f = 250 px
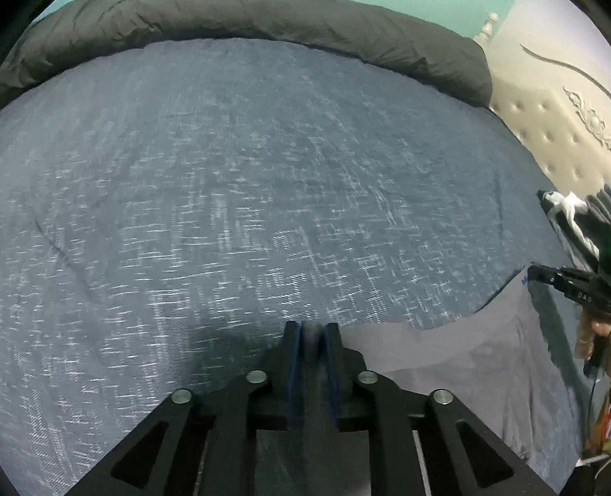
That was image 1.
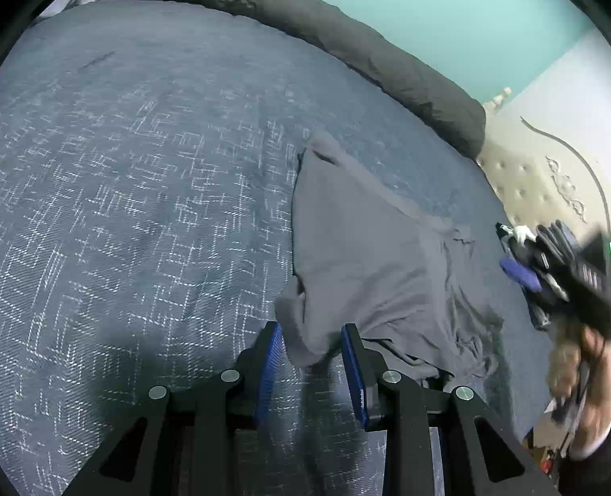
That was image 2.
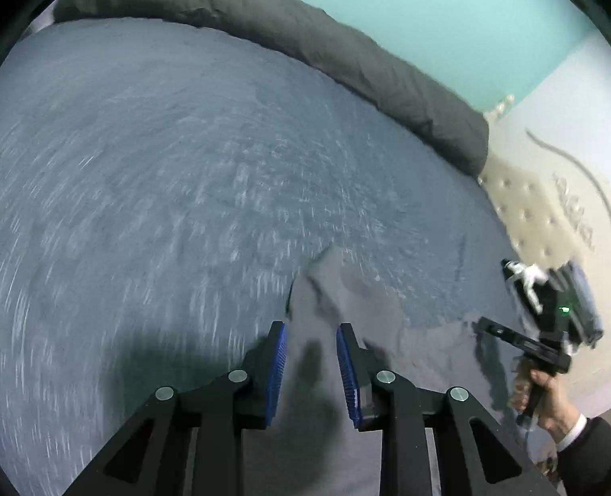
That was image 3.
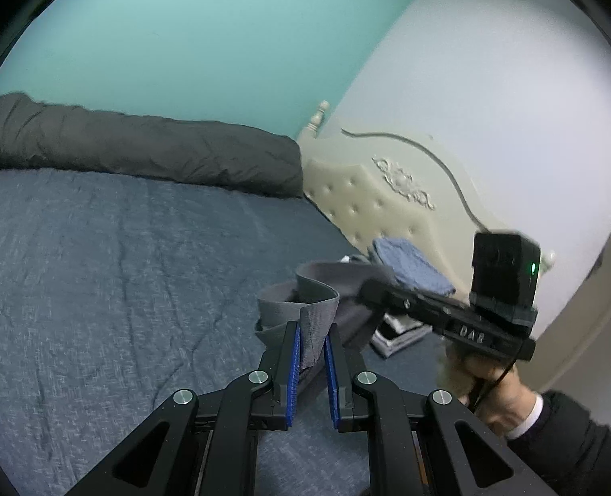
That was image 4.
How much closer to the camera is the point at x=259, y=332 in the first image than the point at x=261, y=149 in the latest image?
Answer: 0.946 metres.
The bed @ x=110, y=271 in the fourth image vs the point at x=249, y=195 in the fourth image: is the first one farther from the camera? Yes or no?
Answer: No.
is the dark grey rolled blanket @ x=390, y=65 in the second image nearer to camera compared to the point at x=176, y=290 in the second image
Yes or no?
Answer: No.
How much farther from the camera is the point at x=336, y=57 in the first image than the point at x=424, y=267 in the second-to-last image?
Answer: 0.217 metres.
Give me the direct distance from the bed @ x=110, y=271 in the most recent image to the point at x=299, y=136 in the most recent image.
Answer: 1.325 metres.
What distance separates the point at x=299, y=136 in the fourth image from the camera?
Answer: 1.457 metres.
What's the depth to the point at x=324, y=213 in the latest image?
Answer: 1.302 metres.
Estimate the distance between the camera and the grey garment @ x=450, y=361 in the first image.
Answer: 0.156 metres.
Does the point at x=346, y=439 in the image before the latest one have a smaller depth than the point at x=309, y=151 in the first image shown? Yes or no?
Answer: Yes.
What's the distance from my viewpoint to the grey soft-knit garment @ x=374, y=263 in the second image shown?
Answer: 0.194 metres.
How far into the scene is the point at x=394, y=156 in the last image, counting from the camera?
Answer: 1.048 metres.
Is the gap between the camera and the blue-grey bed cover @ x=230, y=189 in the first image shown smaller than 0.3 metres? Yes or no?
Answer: Yes.
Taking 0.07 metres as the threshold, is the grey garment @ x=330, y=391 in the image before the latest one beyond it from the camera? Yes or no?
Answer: Yes.
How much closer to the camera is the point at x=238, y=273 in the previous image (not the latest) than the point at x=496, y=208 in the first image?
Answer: 0.174 metres.
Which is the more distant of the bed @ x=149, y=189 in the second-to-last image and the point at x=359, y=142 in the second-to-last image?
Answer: The point at x=359, y=142 in the second-to-last image.
